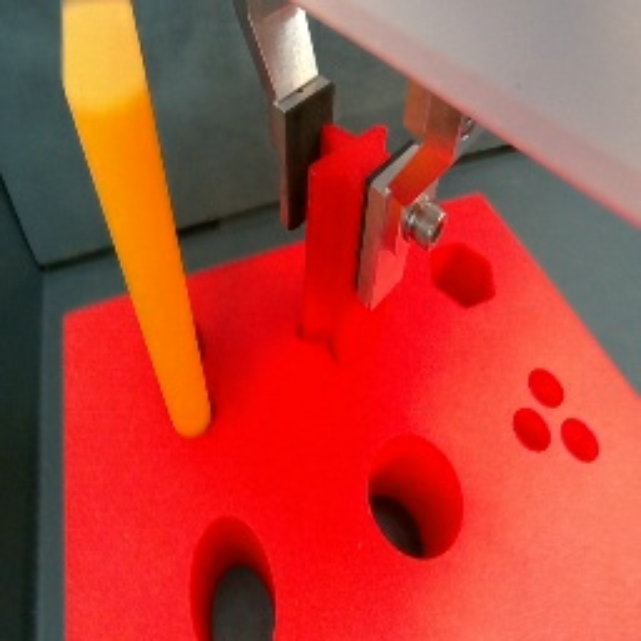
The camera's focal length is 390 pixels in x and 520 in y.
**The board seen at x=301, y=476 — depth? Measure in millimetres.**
Maybe 147 mm.

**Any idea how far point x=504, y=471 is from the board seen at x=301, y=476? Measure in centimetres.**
About 7.9 cm apart.

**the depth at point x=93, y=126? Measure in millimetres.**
Estimated at 76 mm.

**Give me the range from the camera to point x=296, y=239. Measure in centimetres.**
Maybe 28.2 cm.

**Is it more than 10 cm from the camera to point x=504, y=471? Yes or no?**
Yes.

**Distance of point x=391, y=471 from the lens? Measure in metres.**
Close to 0.175 m.

